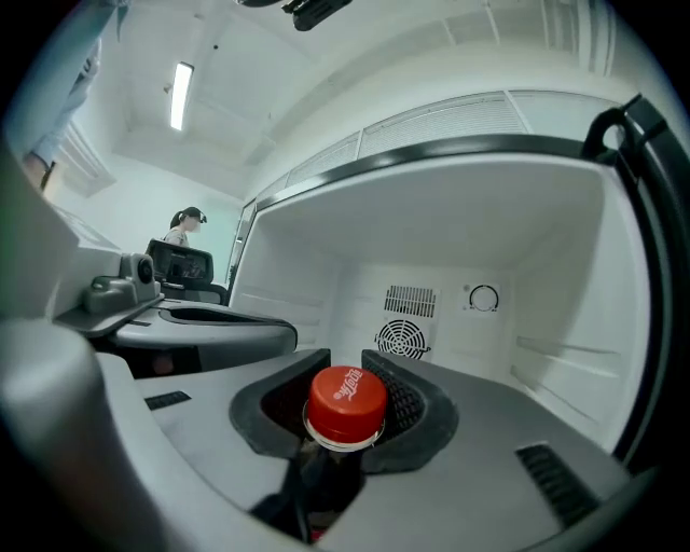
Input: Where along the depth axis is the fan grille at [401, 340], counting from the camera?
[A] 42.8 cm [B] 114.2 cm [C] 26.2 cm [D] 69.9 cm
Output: [C]
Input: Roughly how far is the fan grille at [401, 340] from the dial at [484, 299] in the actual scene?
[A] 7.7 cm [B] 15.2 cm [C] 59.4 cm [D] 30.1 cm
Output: [B]
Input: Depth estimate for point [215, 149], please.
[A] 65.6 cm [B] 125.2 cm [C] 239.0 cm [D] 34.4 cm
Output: [C]
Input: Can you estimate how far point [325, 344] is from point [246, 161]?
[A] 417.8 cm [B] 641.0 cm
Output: [A]
